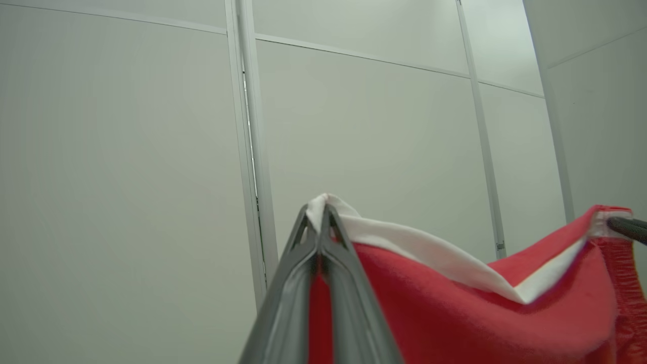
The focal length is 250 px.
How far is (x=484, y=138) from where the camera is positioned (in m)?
1.07

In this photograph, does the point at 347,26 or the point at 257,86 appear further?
the point at 347,26

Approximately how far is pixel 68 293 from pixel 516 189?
1517 millimetres

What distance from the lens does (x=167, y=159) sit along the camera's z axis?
1.845 ft

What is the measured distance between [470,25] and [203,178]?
1.27m

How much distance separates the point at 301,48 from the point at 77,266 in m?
0.76

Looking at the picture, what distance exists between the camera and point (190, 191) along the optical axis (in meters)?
0.58

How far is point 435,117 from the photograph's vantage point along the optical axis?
38.66 inches

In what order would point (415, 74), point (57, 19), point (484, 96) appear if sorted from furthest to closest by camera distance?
point (484, 96) → point (415, 74) → point (57, 19)

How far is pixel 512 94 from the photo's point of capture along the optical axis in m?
1.12

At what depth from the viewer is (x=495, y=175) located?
106.8 centimetres

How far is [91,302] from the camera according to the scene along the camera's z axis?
1.558ft

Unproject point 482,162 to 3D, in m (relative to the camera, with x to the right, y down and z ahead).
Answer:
(0.711, -0.143, 1.103)

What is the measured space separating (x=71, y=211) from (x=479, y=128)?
4.559 ft

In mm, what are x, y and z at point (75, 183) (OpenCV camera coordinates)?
(-503, -20, 481)

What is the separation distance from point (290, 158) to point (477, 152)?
87.3 centimetres

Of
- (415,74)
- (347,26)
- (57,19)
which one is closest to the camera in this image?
(57,19)

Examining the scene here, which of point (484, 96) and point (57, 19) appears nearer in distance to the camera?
point (57, 19)

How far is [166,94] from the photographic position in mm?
571

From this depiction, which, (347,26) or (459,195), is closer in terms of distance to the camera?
(347,26)

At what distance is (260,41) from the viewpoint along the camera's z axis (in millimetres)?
678

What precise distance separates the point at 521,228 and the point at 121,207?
1452mm

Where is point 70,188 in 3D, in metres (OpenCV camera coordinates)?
(-0.511, -0.011, 0.476)
